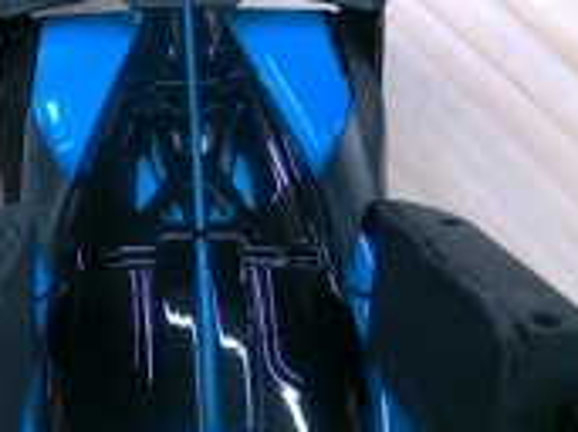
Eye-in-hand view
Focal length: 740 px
Is the point at column 119, row 163 nearer than 40 millimetres to the camera or not? True or false?
false
Quick check: how far is the point at column 49, row 123 from the point at column 59, row 38? I need it in mm.
17 millimetres
Which object has the greater depth, the point at column 59, row 38 or the point at column 305, row 413?
the point at column 59, row 38
What distance is the point at column 119, row 170 from the camera at? I need it in mm.
98 millimetres
Compute the depth of the point at column 245, row 8 in camera coordinates. I need it in mm.
118 millimetres
Using depth, how far is the point at column 245, row 8 from the point at column 305, row 413? I need it in mm.
65 millimetres
From where this photo was taken, how far away is the point at column 49, row 123? I need it in mm.
102 millimetres
